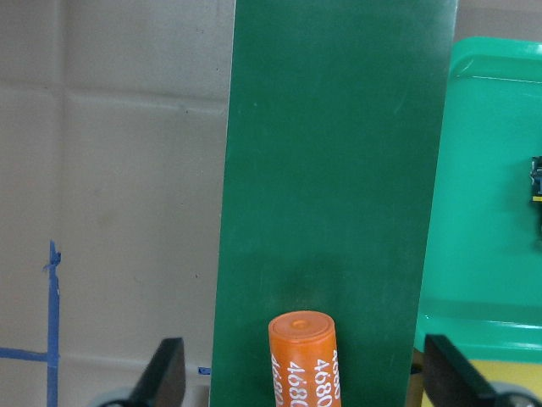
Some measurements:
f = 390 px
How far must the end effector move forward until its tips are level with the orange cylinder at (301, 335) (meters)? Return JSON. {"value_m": 0.084}
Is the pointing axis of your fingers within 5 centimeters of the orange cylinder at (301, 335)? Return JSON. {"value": true}
